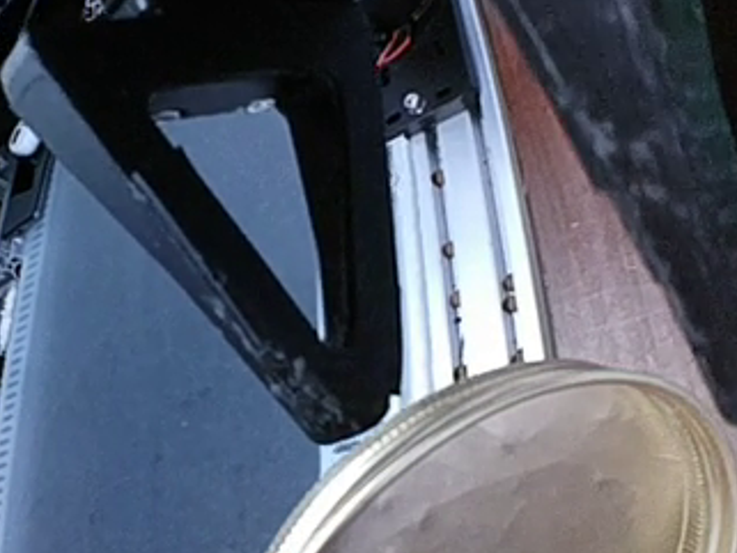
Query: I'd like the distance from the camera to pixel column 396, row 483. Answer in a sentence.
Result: The distance from the camera to pixel column 396, row 483 comes out to 96 millimetres.
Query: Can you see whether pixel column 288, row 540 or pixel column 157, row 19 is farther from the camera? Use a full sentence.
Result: Checking pixel column 288, row 540 against pixel column 157, row 19, the farther from the camera turns out to be pixel column 157, row 19.
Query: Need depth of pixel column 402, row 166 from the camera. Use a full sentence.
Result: Pixel column 402, row 166 lies at roughly 440 millimetres from the camera.
